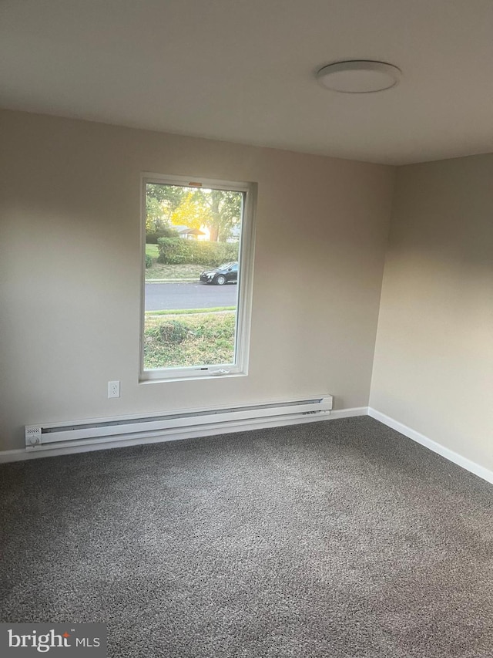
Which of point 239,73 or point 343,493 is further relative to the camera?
point 343,493

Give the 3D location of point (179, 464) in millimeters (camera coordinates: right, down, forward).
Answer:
(-439, 894, 3107)

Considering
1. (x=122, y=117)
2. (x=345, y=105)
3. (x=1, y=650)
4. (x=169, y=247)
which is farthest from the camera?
(x=169, y=247)

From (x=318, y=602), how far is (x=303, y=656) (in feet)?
0.94

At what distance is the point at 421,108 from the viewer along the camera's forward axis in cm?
214

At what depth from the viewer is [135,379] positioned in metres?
3.31

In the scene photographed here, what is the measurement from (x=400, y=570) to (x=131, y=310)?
2197 mm

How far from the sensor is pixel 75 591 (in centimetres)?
198

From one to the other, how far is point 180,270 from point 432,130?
6.03ft

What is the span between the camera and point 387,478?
311 centimetres

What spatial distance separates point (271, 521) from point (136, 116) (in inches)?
92.6

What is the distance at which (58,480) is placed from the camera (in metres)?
2.85

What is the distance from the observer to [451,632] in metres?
1.91

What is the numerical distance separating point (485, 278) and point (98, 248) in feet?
8.34

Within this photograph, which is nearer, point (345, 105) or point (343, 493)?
point (345, 105)

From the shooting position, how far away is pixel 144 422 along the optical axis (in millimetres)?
3316

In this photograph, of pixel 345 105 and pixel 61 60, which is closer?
pixel 61 60

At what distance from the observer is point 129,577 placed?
209cm

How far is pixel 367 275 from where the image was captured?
395cm

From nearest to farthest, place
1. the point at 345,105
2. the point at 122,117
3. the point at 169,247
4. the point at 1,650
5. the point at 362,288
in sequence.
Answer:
the point at 1,650 < the point at 345,105 < the point at 122,117 < the point at 169,247 < the point at 362,288

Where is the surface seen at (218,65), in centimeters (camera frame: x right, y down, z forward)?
(-10, -96, 171)

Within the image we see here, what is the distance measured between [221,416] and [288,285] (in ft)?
3.68

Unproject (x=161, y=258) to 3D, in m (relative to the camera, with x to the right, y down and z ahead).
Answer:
(-0.60, -0.50, 3.34)
